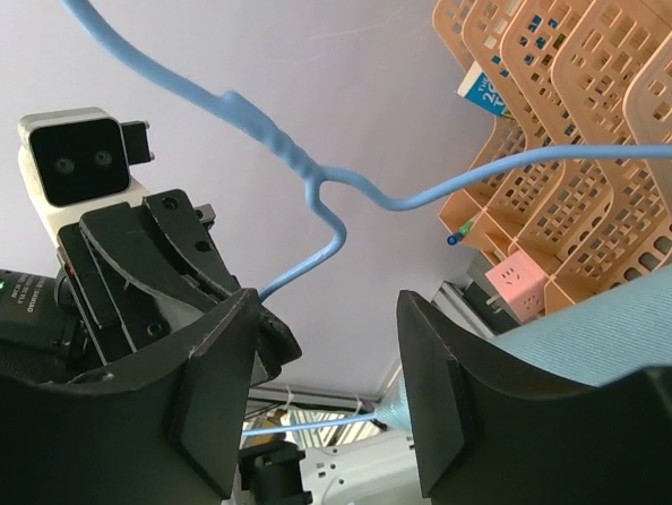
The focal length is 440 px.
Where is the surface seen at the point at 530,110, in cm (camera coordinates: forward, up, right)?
(56.0, 18.1, 24.7)

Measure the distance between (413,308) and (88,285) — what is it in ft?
0.507

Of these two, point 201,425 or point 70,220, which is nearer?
point 201,425

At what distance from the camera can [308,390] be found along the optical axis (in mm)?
846

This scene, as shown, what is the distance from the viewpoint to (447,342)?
3.91 inches

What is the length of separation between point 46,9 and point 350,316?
59.1cm

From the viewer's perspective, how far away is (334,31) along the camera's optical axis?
0.545 m

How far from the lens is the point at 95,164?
0.757ft

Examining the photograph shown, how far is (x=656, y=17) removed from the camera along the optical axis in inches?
13.57

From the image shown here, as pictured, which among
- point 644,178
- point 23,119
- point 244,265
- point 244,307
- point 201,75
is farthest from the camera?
point 244,265

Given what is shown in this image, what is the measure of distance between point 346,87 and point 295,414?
58.2cm

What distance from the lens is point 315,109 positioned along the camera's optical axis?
58.7cm

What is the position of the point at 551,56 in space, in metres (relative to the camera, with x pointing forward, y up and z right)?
(0.439, 0.197, 0.216)

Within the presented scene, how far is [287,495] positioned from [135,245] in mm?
371

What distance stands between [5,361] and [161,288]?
0.136 metres

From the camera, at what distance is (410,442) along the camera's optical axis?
0.487 metres

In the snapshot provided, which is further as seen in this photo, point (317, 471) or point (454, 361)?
point (317, 471)

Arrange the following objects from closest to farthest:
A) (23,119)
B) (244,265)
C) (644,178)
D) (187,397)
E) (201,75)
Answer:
(187,397), (23,119), (644,178), (201,75), (244,265)

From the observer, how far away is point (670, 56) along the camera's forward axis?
0.933 ft

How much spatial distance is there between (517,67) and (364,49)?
209 mm

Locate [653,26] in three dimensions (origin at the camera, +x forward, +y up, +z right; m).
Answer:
(0.349, 0.180, 0.253)

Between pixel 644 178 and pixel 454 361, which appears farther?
pixel 644 178

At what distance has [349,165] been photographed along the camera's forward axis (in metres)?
0.642
